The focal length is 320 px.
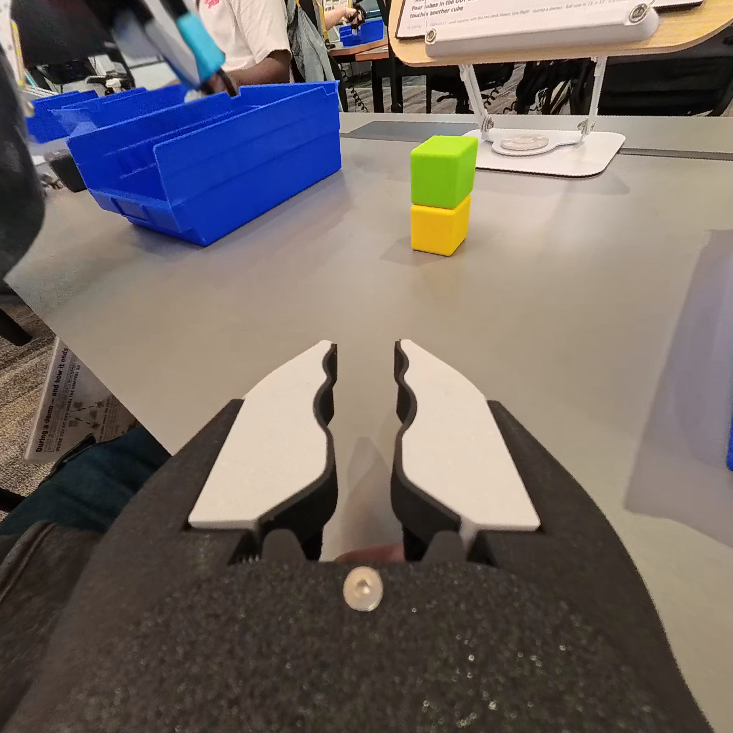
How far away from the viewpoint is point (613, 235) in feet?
0.947

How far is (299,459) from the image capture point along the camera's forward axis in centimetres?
7.5

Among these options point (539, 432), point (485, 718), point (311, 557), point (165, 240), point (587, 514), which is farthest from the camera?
point (165, 240)

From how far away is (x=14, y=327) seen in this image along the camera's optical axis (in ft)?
4.767

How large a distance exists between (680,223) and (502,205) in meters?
0.155

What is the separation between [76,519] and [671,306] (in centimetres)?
51.7

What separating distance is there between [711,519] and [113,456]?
0.466 meters

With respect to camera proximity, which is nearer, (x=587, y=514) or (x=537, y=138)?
(x=587, y=514)

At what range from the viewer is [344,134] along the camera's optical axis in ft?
2.138

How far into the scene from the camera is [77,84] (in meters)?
2.721

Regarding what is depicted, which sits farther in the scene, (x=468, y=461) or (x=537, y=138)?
(x=537, y=138)

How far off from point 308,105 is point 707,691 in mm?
564

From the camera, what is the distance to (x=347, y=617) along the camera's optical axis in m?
0.046

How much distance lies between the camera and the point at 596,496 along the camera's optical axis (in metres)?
0.146

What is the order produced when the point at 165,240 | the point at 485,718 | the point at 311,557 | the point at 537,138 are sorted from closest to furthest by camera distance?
the point at 485,718 → the point at 311,557 → the point at 165,240 → the point at 537,138

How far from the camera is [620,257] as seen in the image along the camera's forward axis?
26.4 cm

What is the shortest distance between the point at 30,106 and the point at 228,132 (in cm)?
95.1

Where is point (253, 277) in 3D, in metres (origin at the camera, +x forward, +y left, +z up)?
(0.316, 0.112, 0.088)

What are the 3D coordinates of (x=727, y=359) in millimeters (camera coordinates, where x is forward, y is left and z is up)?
(186, -211, 4)

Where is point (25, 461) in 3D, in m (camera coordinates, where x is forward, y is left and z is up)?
(1.084, 1.158, -0.326)

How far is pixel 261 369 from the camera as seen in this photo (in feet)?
0.750

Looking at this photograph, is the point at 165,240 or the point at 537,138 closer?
the point at 165,240

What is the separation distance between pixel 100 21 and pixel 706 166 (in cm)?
62.7
